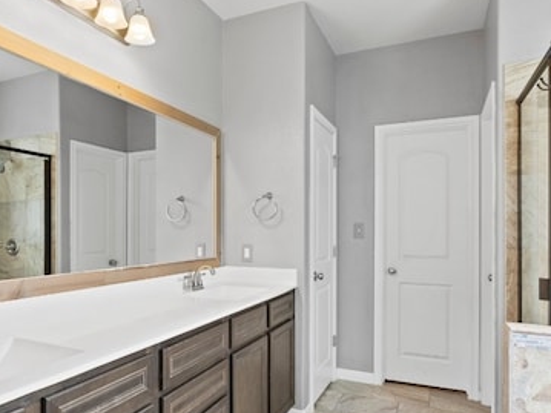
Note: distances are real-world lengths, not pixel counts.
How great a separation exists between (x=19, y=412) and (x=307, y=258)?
1.99 meters

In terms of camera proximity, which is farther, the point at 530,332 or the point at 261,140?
the point at 261,140

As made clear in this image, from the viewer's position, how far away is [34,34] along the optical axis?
1592mm

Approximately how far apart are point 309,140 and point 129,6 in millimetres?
1283

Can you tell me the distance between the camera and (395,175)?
3426mm

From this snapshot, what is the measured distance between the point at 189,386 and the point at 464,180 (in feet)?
8.35

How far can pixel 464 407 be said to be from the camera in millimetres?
2923

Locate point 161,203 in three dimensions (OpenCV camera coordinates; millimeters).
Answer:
(-636, -11, 2319)

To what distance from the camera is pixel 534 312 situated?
6.94 feet

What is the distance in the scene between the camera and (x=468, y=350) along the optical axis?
313 cm

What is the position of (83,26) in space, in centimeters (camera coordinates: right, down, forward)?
(-82, -76, 182)

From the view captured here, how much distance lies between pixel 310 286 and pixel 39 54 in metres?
1.96

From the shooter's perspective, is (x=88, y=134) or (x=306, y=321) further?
(x=306, y=321)

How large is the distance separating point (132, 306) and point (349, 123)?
236 centimetres

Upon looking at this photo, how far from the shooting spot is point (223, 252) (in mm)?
2842

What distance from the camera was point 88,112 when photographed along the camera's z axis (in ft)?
6.03

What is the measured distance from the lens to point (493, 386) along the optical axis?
243 cm

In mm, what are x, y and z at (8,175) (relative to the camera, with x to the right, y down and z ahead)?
(-986, -111, 1505)

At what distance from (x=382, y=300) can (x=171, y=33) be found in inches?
95.6

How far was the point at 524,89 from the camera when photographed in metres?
2.30

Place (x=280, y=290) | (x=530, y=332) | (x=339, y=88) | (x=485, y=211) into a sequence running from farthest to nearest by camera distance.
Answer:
(x=339, y=88) → (x=485, y=211) → (x=280, y=290) → (x=530, y=332)

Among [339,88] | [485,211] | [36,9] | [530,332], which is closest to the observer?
[530,332]

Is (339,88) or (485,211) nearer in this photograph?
(485,211)
